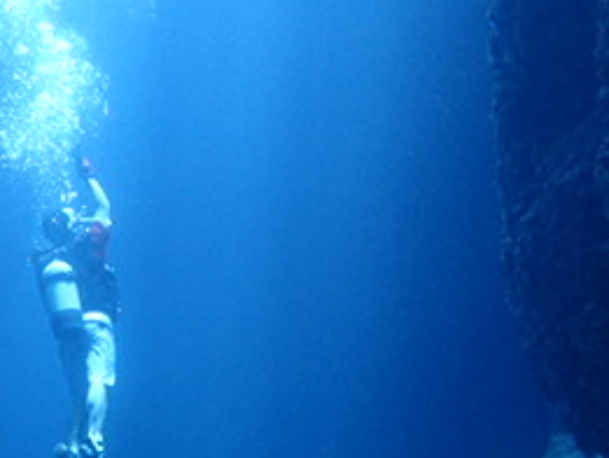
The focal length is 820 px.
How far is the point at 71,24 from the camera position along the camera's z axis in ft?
68.6

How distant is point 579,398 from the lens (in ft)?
20.2

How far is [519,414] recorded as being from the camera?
1928cm

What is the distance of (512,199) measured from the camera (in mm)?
6619

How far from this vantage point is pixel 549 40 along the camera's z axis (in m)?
6.22

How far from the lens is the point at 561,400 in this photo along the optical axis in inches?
255

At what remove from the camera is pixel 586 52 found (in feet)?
19.9

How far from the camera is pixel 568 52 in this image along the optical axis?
6.16 meters

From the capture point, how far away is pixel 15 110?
1892 centimetres
